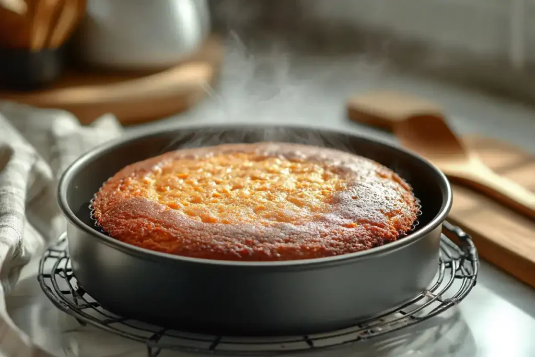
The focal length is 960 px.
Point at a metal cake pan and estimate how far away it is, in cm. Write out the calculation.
Position in the image: (251, 281)
Edge pixels: (69, 246), (438, 254)
Size in the image = √((438 − 69)² + (254 − 246)²) = 369 px
Actual size ≈ 22.3 cm
Depth = focal length × actual size ÷ size in the image = 960 × 22.3 ÷ 369 = 58.0 cm
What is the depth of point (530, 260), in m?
0.68
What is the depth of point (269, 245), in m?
0.59
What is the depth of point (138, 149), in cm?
77.2
